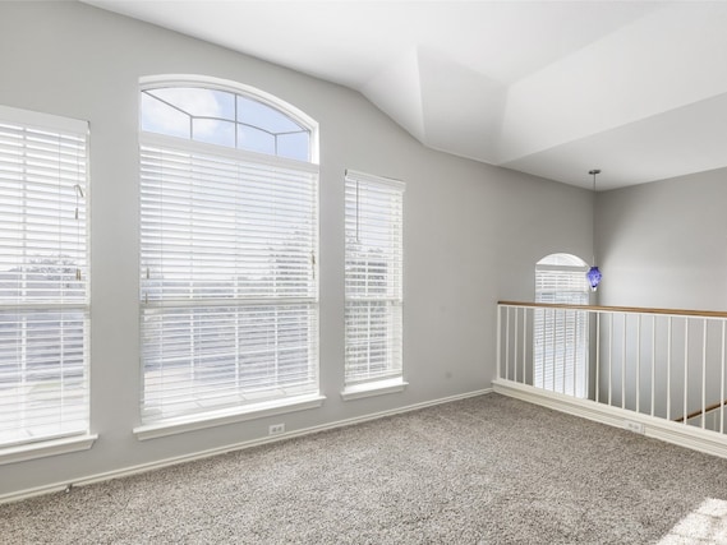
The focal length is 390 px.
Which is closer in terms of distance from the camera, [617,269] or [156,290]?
[156,290]

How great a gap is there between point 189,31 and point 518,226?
3721mm

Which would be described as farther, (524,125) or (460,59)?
(524,125)

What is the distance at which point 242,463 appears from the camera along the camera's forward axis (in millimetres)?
2619

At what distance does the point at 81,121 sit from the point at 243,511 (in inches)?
94.8

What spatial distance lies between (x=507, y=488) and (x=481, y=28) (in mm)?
2890

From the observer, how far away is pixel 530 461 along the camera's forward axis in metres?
2.57

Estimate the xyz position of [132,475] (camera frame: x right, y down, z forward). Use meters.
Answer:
(-1.42, 1.25, 2.48)

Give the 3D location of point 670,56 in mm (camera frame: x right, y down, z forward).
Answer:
(2063, -1452, 2552)

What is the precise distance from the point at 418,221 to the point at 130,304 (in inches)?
96.5

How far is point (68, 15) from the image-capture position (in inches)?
93.2

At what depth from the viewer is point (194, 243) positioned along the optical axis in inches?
108

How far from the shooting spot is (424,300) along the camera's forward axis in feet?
12.4

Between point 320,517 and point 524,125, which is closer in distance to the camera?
point 320,517

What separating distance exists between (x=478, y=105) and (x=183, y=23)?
2.33 metres

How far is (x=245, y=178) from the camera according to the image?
2.94 m

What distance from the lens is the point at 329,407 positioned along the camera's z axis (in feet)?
10.6

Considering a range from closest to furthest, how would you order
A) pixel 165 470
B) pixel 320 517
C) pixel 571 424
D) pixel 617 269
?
pixel 320 517, pixel 165 470, pixel 571 424, pixel 617 269

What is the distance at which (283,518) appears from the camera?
2.01 meters

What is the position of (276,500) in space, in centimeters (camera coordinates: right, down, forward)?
(-47, 125, 216)

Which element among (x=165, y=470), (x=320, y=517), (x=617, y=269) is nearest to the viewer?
(x=320, y=517)

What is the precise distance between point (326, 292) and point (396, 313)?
0.78m

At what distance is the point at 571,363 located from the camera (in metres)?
5.04
